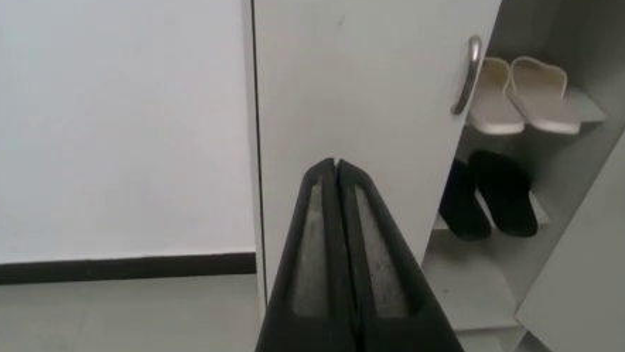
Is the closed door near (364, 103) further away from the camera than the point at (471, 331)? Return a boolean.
False

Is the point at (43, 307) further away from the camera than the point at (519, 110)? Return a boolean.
True

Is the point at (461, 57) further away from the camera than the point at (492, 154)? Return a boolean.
False

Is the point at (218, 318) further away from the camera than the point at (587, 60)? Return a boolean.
True

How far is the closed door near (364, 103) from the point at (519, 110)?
28.5 centimetres.

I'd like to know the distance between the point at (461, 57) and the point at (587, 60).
35.5 centimetres.

